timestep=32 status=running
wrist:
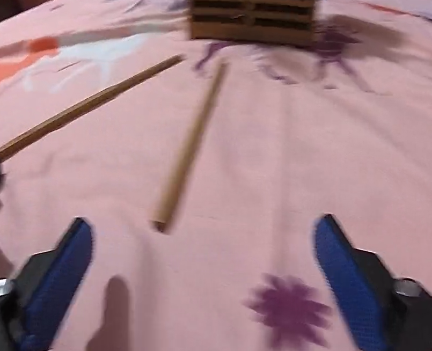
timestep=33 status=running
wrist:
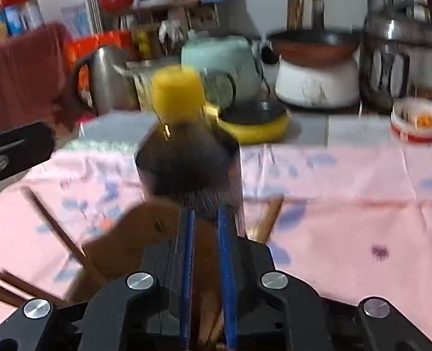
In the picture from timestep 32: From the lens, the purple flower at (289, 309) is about 122 mm away.
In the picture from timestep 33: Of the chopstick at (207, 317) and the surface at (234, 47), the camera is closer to the chopstick at (207, 317).
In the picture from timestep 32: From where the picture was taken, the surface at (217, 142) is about 205 mm away.
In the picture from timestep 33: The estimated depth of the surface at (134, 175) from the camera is 594 mm.
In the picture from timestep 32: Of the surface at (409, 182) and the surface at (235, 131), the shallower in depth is the surface at (409, 182).
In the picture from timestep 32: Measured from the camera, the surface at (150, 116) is 229 mm away.
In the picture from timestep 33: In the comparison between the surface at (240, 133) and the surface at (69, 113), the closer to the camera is the surface at (240, 133).
